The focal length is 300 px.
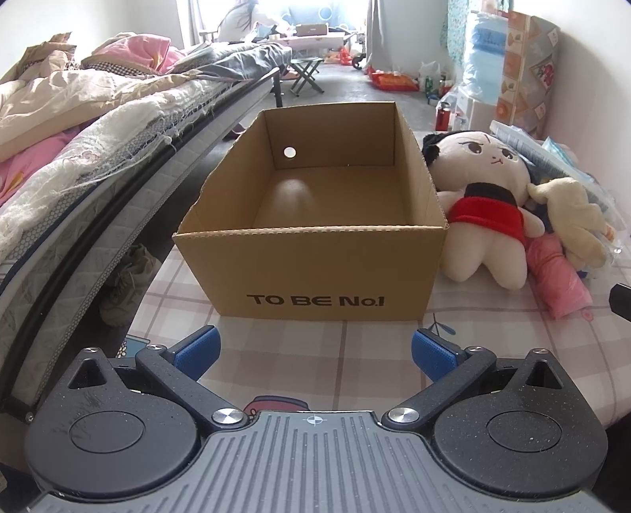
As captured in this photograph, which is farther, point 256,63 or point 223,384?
point 256,63

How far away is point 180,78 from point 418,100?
189.4 cm

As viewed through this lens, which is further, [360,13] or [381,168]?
[360,13]

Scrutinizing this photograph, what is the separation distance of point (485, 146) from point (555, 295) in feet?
0.604

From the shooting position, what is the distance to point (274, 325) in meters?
0.280

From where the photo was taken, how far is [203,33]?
2.260 metres

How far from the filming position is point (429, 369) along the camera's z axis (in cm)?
10.9

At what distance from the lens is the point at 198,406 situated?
64 millimetres

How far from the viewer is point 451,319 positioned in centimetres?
25.4

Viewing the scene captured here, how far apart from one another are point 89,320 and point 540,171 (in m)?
1.164

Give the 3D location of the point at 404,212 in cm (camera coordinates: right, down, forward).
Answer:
(11.7, -5.8, 37.7)

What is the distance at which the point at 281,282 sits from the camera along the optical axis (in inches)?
9.64

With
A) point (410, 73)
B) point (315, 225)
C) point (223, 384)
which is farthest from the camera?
point (410, 73)

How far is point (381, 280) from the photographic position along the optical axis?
9.02 inches

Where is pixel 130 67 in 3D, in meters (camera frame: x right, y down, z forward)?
(-0.584, -0.599, 0.664)

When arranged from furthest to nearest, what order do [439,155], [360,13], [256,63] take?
[360,13], [256,63], [439,155]

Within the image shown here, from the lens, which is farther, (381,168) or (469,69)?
(469,69)

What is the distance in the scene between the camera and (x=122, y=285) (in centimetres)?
71.8

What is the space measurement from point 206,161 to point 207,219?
1275 mm

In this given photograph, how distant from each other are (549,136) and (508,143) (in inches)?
31.99

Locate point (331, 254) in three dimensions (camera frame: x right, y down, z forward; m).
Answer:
(0.012, -0.002, 0.216)

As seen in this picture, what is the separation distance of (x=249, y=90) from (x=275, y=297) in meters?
1.152

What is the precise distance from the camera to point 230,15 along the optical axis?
2.015 metres
